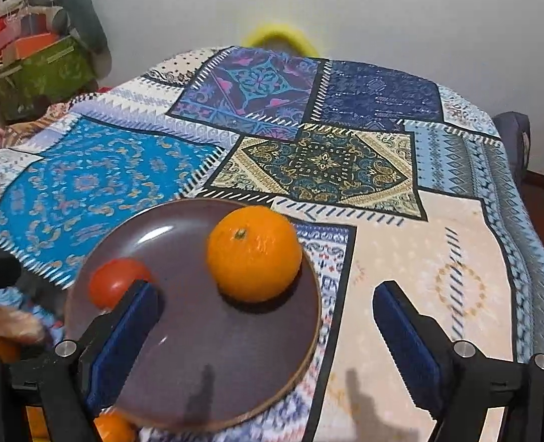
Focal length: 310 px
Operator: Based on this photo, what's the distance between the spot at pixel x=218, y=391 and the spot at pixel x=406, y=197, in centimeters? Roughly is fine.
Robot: Best guess: 28 cm.
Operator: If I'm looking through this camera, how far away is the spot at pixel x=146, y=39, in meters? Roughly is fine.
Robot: Maybe 1.22 m.
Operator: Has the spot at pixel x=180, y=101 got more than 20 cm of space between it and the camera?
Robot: yes
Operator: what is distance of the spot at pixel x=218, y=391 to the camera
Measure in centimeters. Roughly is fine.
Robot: Its depth is about 18 cm.
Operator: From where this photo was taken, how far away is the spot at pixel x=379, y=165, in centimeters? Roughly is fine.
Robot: About 38 cm from the camera.
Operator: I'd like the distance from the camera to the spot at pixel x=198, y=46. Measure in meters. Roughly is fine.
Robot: The spot at pixel x=198, y=46 sits about 1.23 m away.
